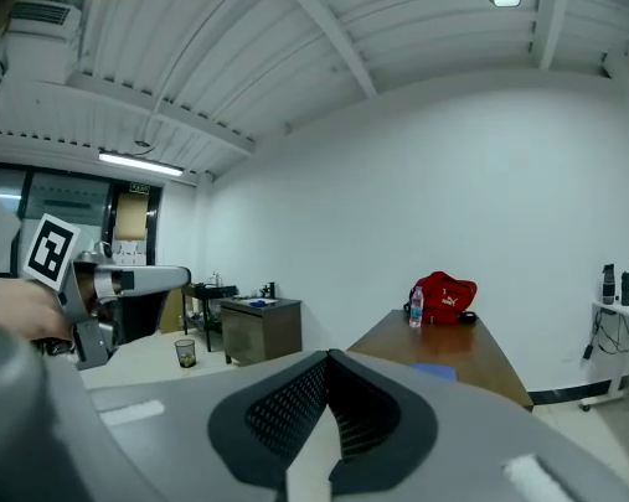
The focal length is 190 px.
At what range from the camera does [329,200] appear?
1.66 m

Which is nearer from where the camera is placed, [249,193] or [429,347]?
[429,347]

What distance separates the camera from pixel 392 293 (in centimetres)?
127.2

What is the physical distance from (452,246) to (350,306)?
890 millimetres

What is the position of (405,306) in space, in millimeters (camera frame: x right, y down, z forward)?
(616, 379, 1156)

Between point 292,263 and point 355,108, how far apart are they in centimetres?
165.9

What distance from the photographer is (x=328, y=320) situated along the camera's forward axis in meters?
1.57

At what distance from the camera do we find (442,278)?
98.1 cm

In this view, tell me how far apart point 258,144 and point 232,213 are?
3.408 ft

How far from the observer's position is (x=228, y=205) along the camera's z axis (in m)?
2.69

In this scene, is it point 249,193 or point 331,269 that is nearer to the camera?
point 331,269

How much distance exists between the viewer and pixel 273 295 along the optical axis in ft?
6.41

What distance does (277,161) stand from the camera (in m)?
2.13

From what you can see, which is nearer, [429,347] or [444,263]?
[429,347]

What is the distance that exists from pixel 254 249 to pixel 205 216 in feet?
5.38

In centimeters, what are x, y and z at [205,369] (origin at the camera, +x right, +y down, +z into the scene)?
(-116.5, 121.5, 161.3)

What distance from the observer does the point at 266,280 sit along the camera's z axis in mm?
2071

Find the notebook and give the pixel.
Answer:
[436,371]
